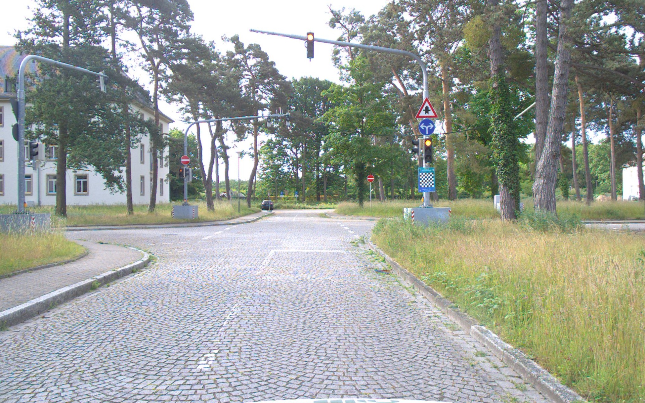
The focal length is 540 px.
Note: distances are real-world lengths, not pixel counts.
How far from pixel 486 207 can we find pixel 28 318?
113ft

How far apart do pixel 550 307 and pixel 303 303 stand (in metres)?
3.61

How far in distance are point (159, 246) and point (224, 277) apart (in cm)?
998

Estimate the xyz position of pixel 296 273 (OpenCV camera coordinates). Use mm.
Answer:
(-649, 1481, 11135)

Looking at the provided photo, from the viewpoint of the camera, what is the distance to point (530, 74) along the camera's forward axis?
2583 cm

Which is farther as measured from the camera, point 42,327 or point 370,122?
point 370,122

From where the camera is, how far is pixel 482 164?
161 ft

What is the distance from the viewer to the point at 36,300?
820 cm

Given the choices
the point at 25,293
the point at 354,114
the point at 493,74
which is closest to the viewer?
the point at 25,293

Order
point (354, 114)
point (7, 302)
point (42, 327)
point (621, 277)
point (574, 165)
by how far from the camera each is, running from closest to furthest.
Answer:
point (621, 277) → point (42, 327) → point (7, 302) → point (354, 114) → point (574, 165)

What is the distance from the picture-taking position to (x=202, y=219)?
123 feet

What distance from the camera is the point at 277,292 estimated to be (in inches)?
349

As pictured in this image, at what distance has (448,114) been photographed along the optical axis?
1697 inches

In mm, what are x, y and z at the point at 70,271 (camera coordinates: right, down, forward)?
(-5369, 1450, 11309)

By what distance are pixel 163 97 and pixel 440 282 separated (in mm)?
31027

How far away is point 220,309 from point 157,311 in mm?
960

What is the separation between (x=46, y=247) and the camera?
13295 mm

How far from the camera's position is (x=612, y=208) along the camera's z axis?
35706 millimetres

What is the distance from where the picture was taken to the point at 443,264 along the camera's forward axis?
10.5 m

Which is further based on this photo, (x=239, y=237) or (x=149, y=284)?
(x=239, y=237)

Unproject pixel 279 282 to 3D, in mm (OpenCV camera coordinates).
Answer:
(-885, 1471, 9909)

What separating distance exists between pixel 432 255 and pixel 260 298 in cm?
462
